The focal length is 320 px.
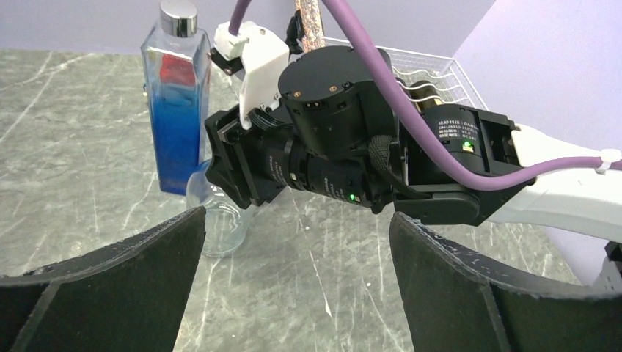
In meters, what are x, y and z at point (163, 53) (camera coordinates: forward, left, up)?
(0.311, 0.145, 0.124)

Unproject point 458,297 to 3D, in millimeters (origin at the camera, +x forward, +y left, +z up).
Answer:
(83, -39, -31)

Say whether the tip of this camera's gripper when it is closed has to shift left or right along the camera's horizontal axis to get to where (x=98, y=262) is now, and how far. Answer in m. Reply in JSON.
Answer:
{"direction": "left", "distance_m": 0.048}

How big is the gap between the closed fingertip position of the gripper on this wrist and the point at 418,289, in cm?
6.2

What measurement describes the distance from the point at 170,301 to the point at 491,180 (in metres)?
0.18

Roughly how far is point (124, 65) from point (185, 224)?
0.66m

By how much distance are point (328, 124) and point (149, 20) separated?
0.61m

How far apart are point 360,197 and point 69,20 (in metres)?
0.66

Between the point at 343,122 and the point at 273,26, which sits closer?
the point at 343,122

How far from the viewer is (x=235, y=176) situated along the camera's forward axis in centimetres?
29.6

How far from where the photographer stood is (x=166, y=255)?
0.11 m

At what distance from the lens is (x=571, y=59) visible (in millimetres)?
703

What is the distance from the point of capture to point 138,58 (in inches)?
26.13

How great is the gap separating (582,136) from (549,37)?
24.6 centimetres

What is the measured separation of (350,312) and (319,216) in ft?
0.56

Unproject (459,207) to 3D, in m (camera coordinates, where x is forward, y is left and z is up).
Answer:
(0.203, -0.096, -0.019)

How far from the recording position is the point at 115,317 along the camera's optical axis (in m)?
0.08

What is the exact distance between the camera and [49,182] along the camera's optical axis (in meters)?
0.47

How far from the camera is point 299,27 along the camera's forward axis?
0.55 meters

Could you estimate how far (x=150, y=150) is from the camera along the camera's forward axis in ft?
1.82

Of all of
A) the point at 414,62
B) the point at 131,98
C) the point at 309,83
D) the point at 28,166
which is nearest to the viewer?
the point at 309,83

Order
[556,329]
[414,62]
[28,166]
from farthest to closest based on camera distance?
[414,62] > [28,166] > [556,329]

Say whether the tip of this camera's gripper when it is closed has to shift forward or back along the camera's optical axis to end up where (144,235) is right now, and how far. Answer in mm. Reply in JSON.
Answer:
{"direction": "back", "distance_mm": 43}

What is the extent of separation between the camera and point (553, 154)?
0.21 metres

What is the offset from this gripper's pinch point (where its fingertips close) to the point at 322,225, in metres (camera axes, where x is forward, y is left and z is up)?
(0.428, -0.028, -0.069)

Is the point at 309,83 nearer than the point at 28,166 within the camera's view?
Yes

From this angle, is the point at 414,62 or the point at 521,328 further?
the point at 414,62
